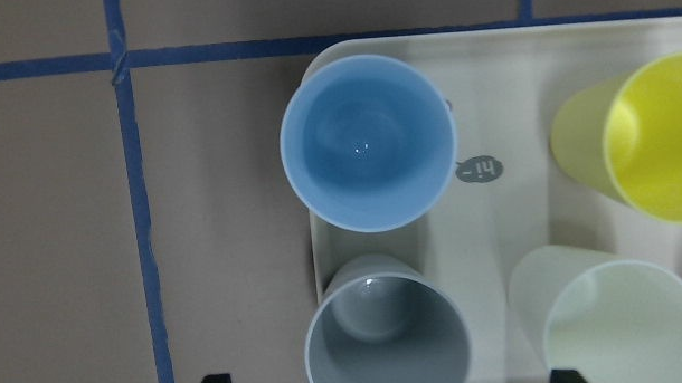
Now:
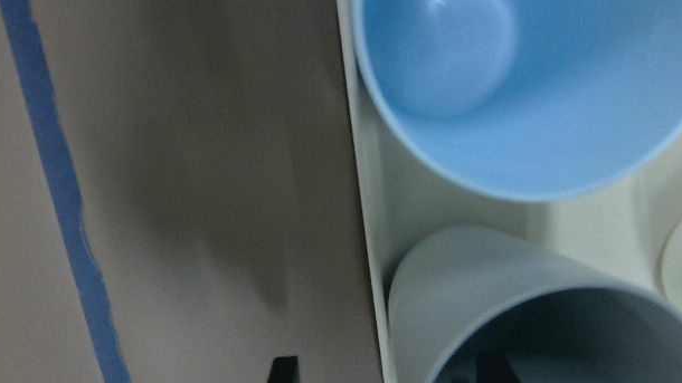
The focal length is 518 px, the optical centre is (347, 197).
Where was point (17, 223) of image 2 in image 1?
[111, 233]
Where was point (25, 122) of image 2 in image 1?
[123, 176]
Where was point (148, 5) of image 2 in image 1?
[198, 115]
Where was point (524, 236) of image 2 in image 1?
[416, 263]
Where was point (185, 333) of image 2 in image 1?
[201, 309]
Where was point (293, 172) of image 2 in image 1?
[273, 214]
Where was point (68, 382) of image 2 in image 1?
[128, 334]
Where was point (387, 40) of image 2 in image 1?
[331, 141]
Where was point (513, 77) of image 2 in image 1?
[401, 166]
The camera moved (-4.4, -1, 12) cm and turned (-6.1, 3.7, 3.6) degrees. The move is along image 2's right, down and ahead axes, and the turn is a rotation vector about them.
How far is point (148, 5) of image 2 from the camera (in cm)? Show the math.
Match in image 1: (198, 115)
Lens distortion: small
Corrected for the turn = (198, 115) rotated by (6.1, -3.7, -3.6) degrees = (150, 66)
Disparity in y = 66 - 5 = 61 px
Pixels from centre = 66 - 197 = -131 px
Depth = (focal length * move down - pixels from centre * move ahead) / disparity = (518 * (-1) - (-131) * 12) / 61 = (-518 - (-1572)) / 61 = 1054 / 61 = 17.3 cm
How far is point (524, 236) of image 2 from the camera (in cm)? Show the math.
Match in image 1: (416, 263)
Lens distortion: small
Corrected for the turn = (416, 263) rotated by (6.1, -3.7, -3.6) degrees = (384, 204)
Disparity in x = 384 - 524 = -140 px
Pixels from centre = 384 - 347 = 37 px
Depth = (focal length * move right - pixels from centre * move ahead) / disparity = (518 * (-4.4) - 37 * 12) / (-140) = (-2279.2 - 444) / (-140) = -2723.2 / (-140) = 19.5 cm
